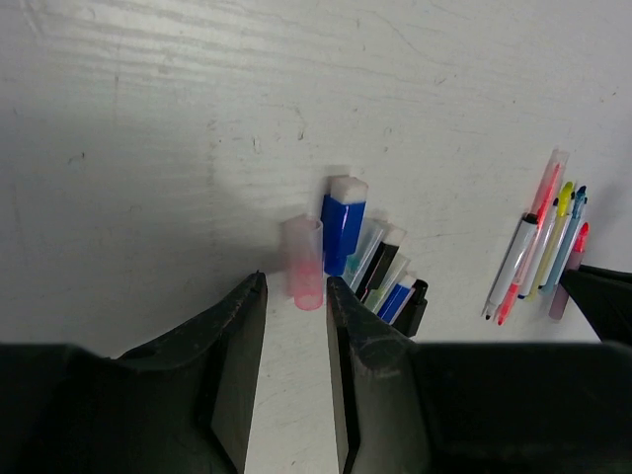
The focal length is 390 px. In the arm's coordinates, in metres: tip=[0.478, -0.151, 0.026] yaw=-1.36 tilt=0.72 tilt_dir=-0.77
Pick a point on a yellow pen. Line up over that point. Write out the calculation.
Yellow pen: at (565, 199)
Spot straight below the gripper: (285, 276)
Gap right in the picture ~ 0.235 m
Gap up in the picture ~ -0.024 m (measured parallel to the ground, though from here the point appears above the landing spot)
Picture right, in the arm's axes = (cos(yaw), sin(yaw)) = (cos(-1.36), sin(-1.36)) = (0.209, -0.978)
Picture up, in the arm's axes = (-sin(yaw), cos(yaw)) = (0.978, 0.209)
Move = gap right * picture right + gap up * picture up = 0.235 * (0.209, -0.978) + (-0.024) * (0.978, 0.209) = (0.026, -0.235) m
Goal = tip + move = (0.478, -0.151) + (0.026, -0.235) = (0.504, -0.386) m
Distance to move = sqrt(0.026**2 + (-0.235)**2) = 0.236 m
Already lined up (within 0.02 m)? 0.236 >= 0.02, so no
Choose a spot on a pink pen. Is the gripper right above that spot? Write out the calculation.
Pink pen: at (558, 305)
Spot straight below the gripper: (285, 276)
Gap right in the picture ~ 0.315 m
Gap up in the picture ~ -0.159 m
Picture right, in the arm's axes = (cos(yaw), sin(yaw)) = (cos(-1.36), sin(-1.36)) = (0.209, -0.978)
Picture up, in the arm's axes = (-sin(yaw), cos(yaw)) = (0.978, 0.209)
Move = gap right * picture right + gap up * picture up = 0.315 * (0.209, -0.978) + (-0.159) * (0.978, 0.209) = (-0.090, -0.341) m
Goal = tip + move = (0.478, -0.151) + (-0.090, -0.341) = (0.388, -0.492) m
Distance to move = sqrt((-0.090)**2 + (-0.341)**2) = 0.353 m
Lined up (within 0.02 m)? 0.353 >= 0.02, so no
